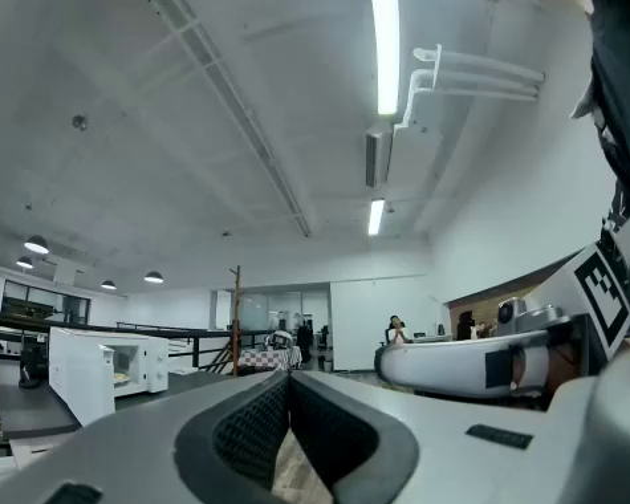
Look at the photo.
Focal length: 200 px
**How far back from the lens is the white microwave at pixel (108, 369)?**
0.24 meters

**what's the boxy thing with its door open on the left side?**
a microwave

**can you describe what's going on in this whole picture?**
it's a wide fisheye view of a big indoor room with pale walls, a high ceiling and long strip lights, seen over a gripper with dark textured pads. there's an open appliance on a counter to the left, a wooden pole stand and railings further back, and a person in the distance. part of a robot or similar equipment with a black and white marker is on the right.

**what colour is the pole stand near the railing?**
reddish brown

**what is distance of the point at (307, 96) to the camera**
2.02 meters

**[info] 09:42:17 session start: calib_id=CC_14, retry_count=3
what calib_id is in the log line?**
the calib_id is CC_14.

